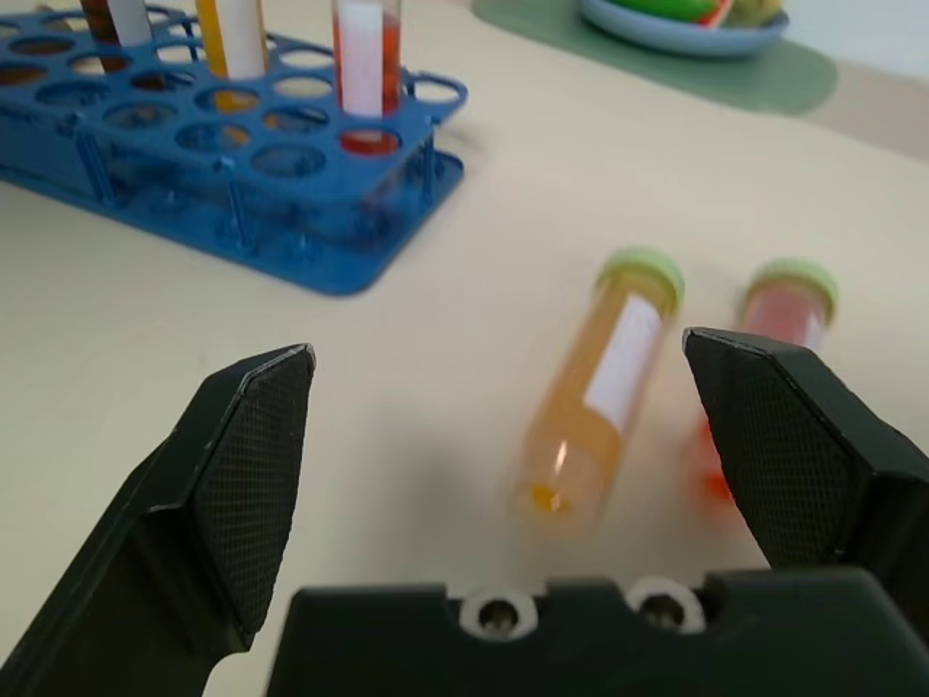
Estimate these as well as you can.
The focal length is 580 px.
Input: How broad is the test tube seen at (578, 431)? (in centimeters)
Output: 2.8 cm
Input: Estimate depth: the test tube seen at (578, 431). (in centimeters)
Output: 17.8 cm
